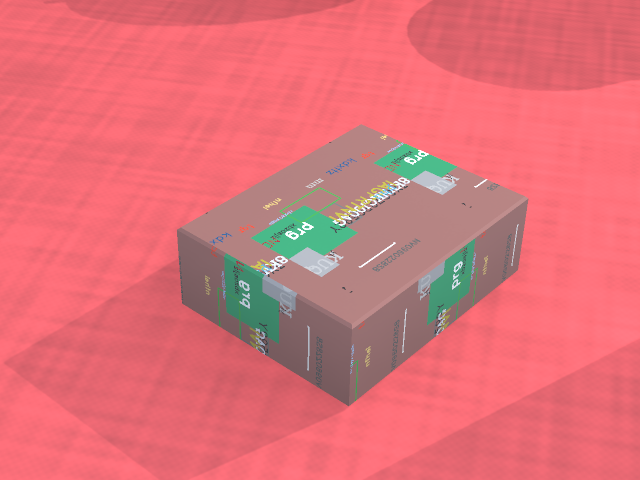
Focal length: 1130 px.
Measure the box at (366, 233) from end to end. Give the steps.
Real span: about 8.4 cm
Opposite edges: (238, 337), (452, 165)
Span in pixels = sqrt((452 - 238)^2 + (337 - 165)^2) = 275 px
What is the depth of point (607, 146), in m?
0.405
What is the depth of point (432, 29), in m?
0.482
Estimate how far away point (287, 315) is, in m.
0.294
